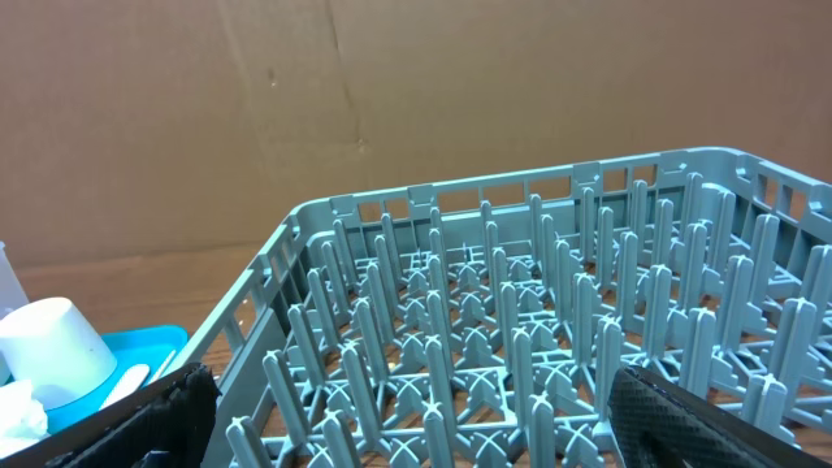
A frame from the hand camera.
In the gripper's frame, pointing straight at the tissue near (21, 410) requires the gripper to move down.
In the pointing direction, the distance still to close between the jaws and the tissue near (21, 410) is 170 millimetres.
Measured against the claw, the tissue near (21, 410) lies left.
